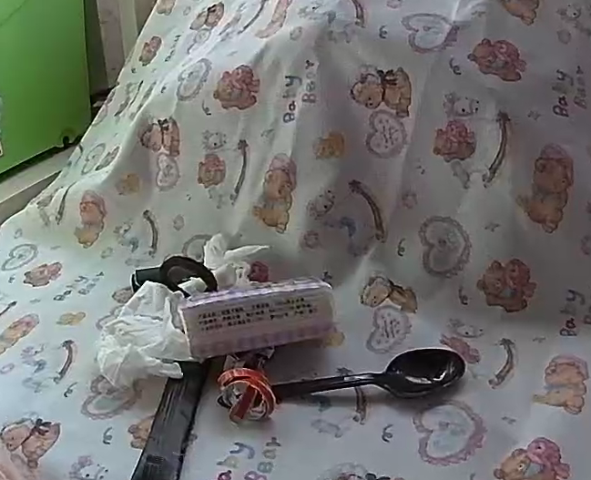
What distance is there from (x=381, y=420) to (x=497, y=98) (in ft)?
0.604

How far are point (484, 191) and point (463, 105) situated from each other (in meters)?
0.051

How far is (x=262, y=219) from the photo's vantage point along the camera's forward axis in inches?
14.21

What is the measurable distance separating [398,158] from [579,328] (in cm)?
14.4

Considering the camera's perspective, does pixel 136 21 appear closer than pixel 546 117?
No

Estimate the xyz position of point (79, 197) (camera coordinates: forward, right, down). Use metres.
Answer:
(0.421, -0.170, -0.039)

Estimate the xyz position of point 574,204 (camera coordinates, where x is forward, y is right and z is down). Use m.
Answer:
(0.282, 0.152, -0.025)

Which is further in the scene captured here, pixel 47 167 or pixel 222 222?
pixel 47 167

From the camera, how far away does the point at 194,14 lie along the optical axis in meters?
0.470

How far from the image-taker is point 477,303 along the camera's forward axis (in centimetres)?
30.5

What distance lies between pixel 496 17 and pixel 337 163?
0.440 feet

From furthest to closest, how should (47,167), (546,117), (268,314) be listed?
(47,167)
(546,117)
(268,314)

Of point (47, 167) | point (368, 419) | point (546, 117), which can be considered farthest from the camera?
point (47, 167)

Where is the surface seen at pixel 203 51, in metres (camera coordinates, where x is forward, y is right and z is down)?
(0.404, -0.070, -0.144)

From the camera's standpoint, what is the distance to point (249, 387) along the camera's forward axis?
0.246 metres

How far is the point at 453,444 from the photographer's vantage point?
220mm

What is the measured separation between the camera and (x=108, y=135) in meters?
0.505

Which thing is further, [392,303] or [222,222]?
[222,222]

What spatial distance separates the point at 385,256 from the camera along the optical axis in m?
0.332

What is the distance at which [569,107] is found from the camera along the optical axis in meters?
0.295

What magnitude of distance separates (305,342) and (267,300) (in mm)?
45

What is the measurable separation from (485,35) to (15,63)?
0.487 metres

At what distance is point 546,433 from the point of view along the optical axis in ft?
0.712
